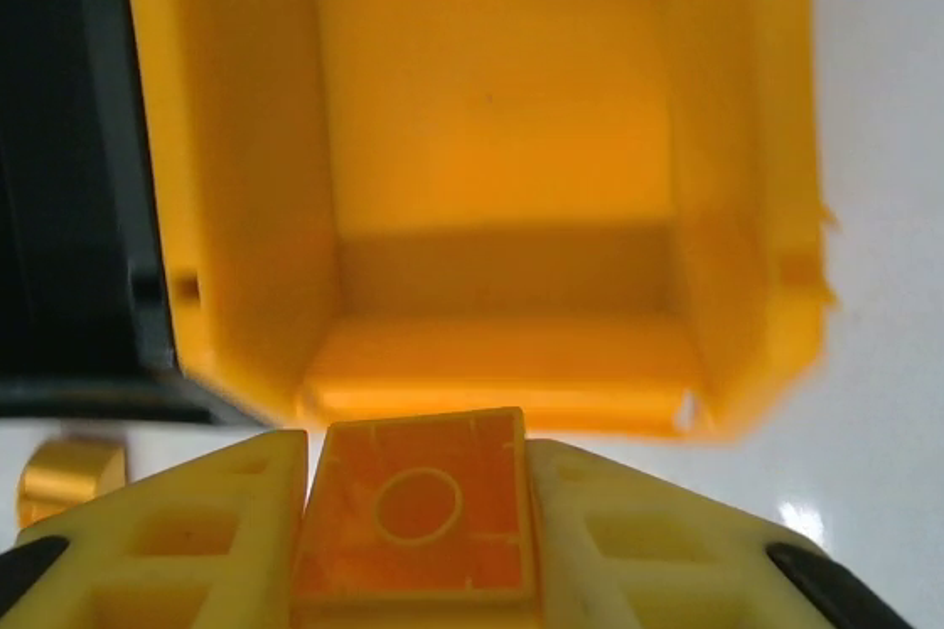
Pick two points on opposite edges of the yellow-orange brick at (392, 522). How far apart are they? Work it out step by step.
True size: about 2.5 cm
Edges: (304, 522), (530, 522)
Size in the image = 530 - 304 = 226 px
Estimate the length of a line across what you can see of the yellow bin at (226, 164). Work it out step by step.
True size: about 12.0 cm
Edges: (149, 133), (815, 133)
Size in the image = 815 - 149 = 666 px
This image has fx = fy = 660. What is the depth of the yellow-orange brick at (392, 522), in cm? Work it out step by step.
Depth = focal length * true size / size in the image = 660 * 2.5 / 226 = 7.3 cm
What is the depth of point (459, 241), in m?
0.199
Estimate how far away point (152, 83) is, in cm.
12.9
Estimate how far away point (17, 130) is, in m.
0.226
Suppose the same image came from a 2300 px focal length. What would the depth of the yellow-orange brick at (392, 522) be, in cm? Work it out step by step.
Depth = focal length * true size / size in the image = 2300 * 2.5 / 226 = 25.4 cm
